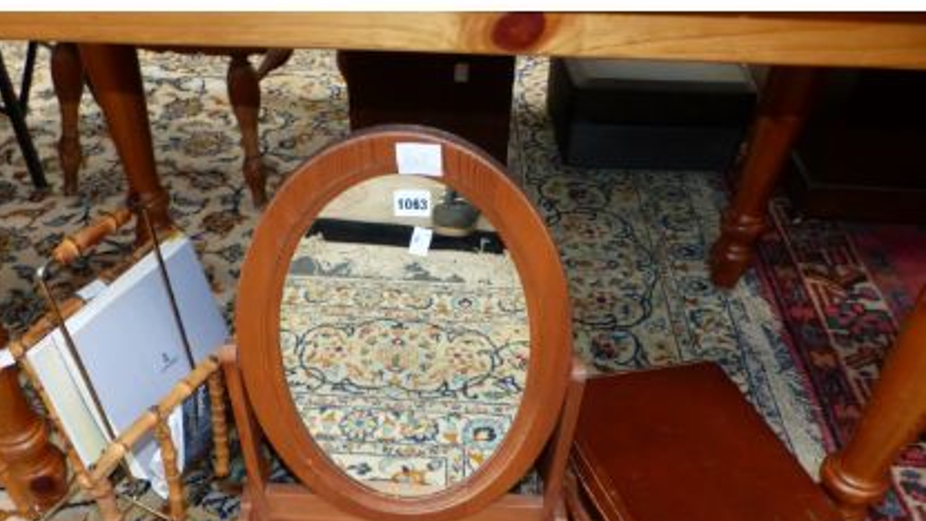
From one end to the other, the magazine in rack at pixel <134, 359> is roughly 1.0 ft.
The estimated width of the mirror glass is 0.9 ft.
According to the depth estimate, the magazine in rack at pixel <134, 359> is 4.5 ft from the camera.
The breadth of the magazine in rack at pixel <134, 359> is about 0.6 ft.
